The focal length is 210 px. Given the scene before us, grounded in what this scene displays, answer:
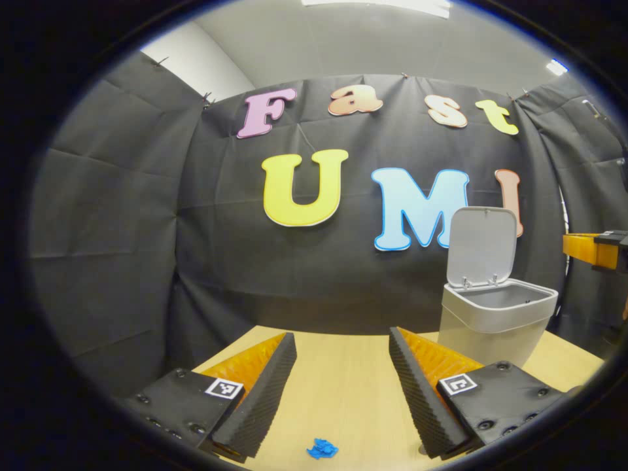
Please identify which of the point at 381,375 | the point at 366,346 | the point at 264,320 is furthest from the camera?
the point at 264,320

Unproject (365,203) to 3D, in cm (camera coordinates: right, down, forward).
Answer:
(19.0, -13.6, 75.6)

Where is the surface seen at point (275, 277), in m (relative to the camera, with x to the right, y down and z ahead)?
(-0.154, 0.187, 0.804)

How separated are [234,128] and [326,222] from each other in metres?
0.761

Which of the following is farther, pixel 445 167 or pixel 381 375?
pixel 445 167

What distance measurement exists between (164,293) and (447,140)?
155.4cm

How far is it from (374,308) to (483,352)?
0.522 m

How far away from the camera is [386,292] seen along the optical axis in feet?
2.388

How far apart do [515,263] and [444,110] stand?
0.886m

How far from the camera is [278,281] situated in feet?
2.631

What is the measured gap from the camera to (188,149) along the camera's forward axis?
0.958m

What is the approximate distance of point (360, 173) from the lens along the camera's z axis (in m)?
0.765

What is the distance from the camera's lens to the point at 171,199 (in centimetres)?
90.8

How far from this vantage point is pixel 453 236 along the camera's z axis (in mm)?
430

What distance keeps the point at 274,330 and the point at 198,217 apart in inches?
26.56

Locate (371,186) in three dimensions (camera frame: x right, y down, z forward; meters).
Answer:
(0.214, -0.213, 0.755)

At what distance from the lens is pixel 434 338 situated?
0.613 meters

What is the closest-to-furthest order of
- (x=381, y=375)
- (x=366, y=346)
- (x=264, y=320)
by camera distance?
(x=381, y=375), (x=366, y=346), (x=264, y=320)

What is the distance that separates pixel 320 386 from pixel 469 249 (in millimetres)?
573

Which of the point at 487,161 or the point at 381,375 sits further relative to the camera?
the point at 487,161

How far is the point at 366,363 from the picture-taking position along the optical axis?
20.90 inches

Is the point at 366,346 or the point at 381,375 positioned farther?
the point at 366,346

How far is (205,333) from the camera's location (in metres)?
0.865
